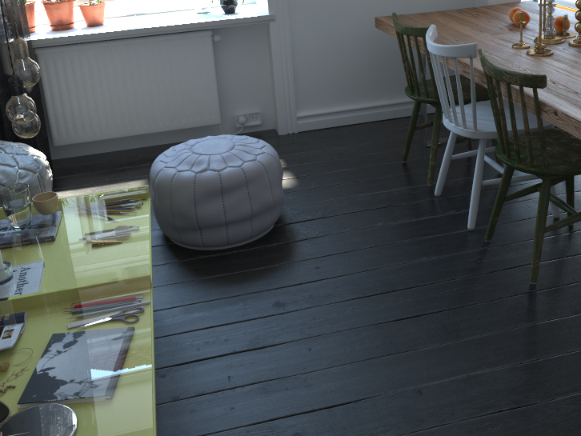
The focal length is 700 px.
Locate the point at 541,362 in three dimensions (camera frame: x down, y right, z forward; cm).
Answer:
(45, 79, 230)

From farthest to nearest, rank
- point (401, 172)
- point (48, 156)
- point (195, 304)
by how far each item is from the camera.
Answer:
point (48, 156) > point (401, 172) > point (195, 304)

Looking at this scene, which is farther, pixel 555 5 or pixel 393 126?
pixel 555 5

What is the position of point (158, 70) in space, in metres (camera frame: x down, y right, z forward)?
(-0.88, -0.79, 4.15)

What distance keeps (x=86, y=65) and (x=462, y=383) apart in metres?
2.85

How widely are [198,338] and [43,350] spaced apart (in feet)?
28.6

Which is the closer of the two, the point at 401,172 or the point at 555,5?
the point at 401,172

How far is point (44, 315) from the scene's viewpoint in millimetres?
10687

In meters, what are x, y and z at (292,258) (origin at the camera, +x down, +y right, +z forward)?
(0.17, 0.01, 3.02)

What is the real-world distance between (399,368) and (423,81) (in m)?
1.56

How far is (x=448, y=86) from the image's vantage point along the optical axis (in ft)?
9.63

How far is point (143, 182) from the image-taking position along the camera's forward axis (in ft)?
12.8

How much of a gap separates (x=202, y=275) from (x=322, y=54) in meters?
1.89

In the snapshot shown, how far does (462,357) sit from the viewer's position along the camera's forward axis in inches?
92.8

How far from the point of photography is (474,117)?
2913mm

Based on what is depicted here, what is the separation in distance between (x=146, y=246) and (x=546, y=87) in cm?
852

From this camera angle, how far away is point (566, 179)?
2924mm

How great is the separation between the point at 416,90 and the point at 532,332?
4.74 ft

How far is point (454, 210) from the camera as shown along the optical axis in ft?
10.8

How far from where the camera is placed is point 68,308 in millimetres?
10629

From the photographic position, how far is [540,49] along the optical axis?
2.97m

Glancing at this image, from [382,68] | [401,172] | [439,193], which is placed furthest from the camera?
[382,68]

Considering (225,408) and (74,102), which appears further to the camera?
(74,102)
